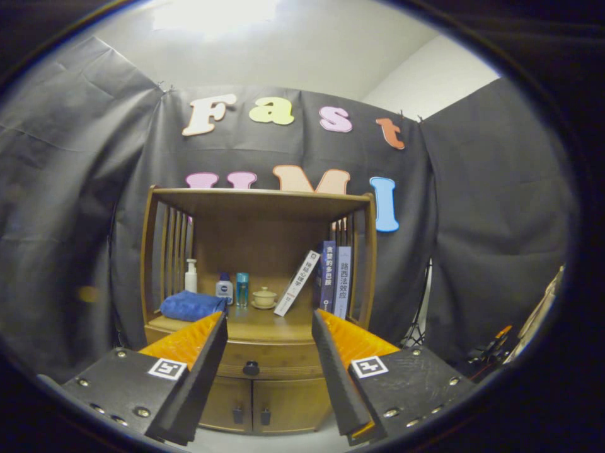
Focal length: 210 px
[INFO] which nearer the spot at pixel (169, 189) vs the spot at pixel (207, 98): The spot at pixel (169, 189).
[INFO] measured distance the spot at pixel (359, 138) to the spot at pixel (207, 98): 90.7 cm.
[INFO] farther object (the spot at pixel (359, 138) | the spot at pixel (217, 220)): The spot at pixel (359, 138).
